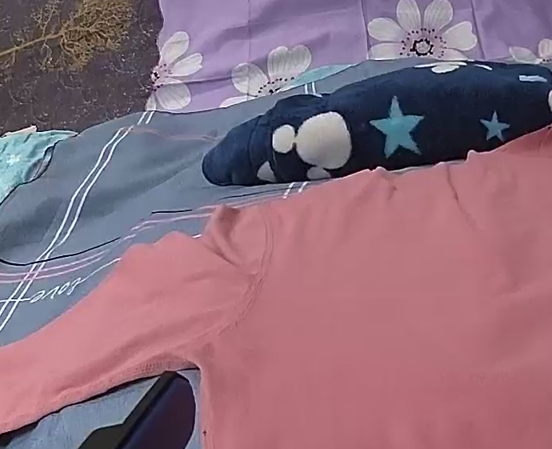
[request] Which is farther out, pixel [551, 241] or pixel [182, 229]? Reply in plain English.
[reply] Pixel [182, 229] is the farther one.
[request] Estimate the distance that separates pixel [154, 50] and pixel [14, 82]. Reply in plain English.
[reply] Just about 409 millimeters.
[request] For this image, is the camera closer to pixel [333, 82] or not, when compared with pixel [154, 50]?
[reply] yes
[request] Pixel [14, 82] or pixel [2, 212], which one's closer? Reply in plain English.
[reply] Pixel [2, 212] is nearer the lens.
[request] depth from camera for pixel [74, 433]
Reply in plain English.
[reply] Maybe 260 millimeters.
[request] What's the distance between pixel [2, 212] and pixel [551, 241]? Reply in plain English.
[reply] The distance is about 603 millimeters.
